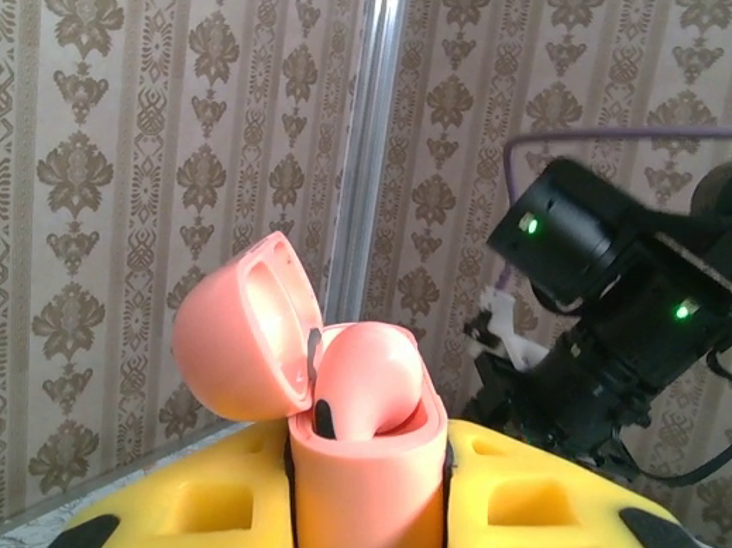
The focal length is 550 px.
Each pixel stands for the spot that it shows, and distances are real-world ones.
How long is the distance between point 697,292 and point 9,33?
19.15 inches

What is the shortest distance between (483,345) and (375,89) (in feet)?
1.64

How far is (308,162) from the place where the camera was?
733 mm

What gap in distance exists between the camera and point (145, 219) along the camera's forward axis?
0.54m

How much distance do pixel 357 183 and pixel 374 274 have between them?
139mm

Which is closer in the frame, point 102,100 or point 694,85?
point 102,100

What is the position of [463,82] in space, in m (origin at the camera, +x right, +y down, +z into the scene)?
(0.131, -0.259, 0.731)

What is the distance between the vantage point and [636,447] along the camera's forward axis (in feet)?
2.20

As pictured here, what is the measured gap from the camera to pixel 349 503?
0.07m

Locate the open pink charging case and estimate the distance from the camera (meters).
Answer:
(367, 475), 0.065 meters

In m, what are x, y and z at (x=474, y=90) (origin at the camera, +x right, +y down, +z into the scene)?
(0.145, -0.245, 0.724)

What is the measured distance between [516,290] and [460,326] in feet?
0.32

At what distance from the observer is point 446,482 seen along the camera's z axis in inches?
2.92

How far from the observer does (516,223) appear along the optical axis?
299 millimetres

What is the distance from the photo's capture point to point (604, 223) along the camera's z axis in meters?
0.29

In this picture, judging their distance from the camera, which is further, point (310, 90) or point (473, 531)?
point (310, 90)

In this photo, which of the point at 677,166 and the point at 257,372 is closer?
the point at 257,372

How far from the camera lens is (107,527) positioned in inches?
2.48
